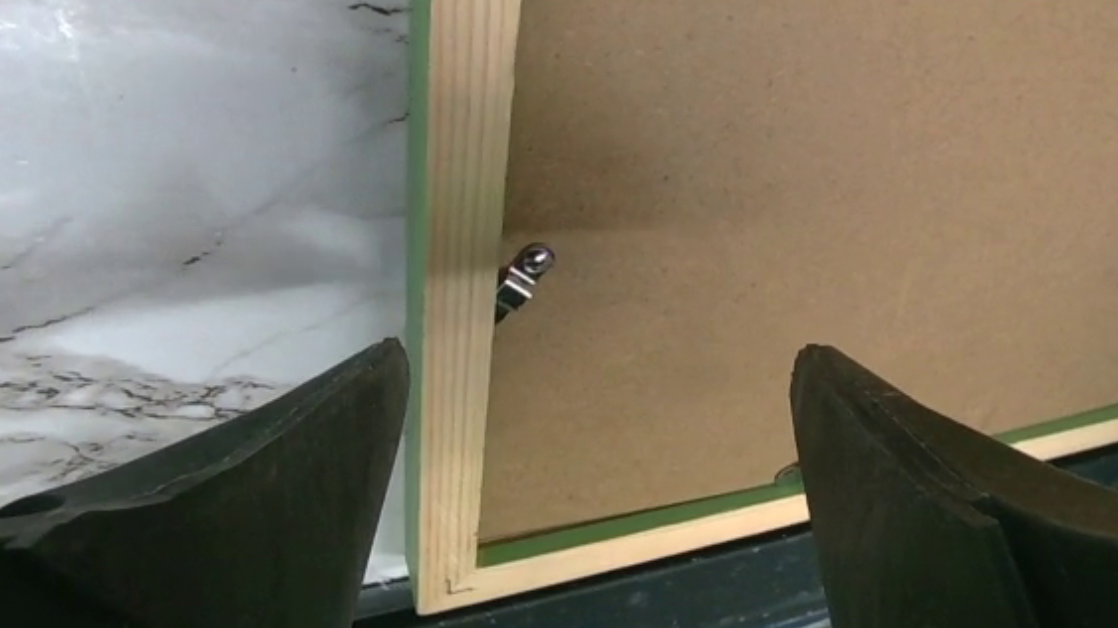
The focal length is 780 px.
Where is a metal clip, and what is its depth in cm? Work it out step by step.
Location: (537, 257)
Edges: (496, 312), (541, 245)
Span in the image = √((541 - 496)² + (312 - 245)²) = 81 px
Physical span ≈ 1.9 cm
Distance = focal length · physical span / span in the image = 780 · 1.9 / 81 = 18.3 cm
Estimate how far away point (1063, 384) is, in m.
0.295
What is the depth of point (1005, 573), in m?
0.066
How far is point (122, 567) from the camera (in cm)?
6.5
